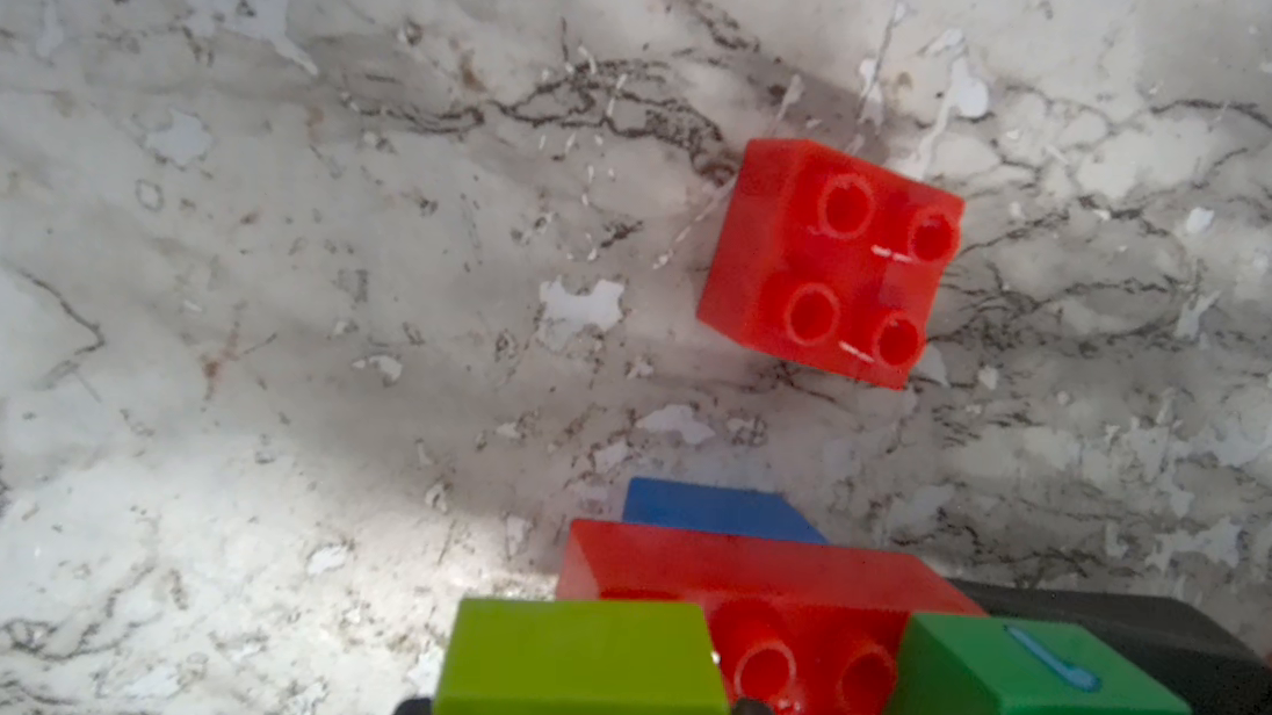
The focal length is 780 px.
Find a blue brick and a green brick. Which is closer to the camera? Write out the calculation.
Blue brick: pixel (659, 500), depth ≈ 13.6 cm
Green brick: pixel (1014, 708), depth ≈ 9.6 cm
Compare the depths: 9.6 < 13.6
Closer: green brick
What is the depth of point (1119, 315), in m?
0.163
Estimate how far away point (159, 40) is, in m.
0.115
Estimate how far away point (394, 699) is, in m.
0.142
